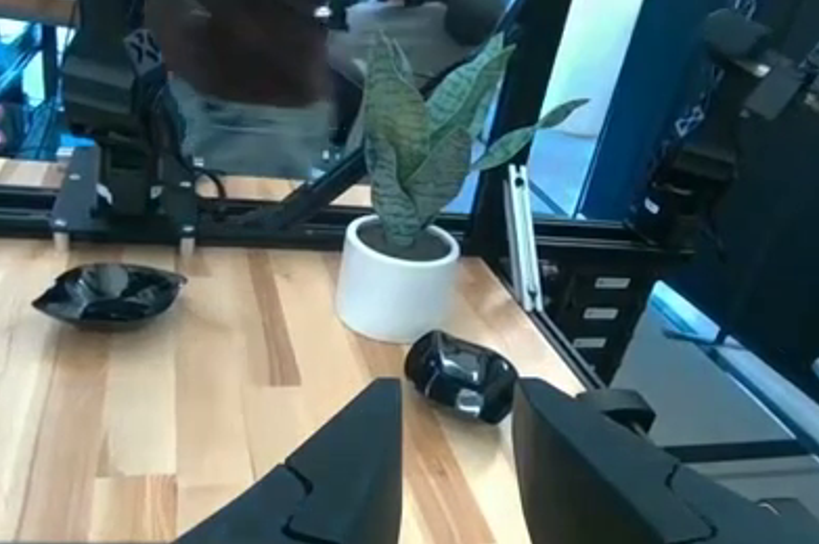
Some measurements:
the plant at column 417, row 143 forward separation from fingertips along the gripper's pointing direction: 16.0 inches.
